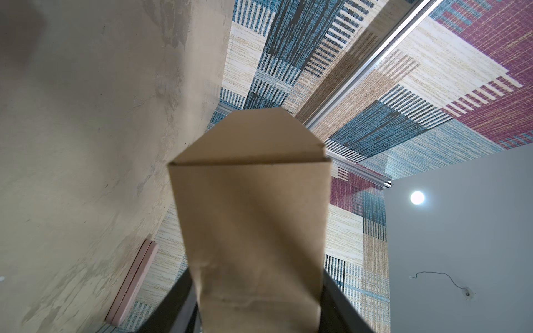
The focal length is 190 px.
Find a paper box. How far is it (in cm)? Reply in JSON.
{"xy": [265, 250], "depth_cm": 6.4}
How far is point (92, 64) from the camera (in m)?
0.142
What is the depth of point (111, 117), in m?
0.185
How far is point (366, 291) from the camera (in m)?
0.738
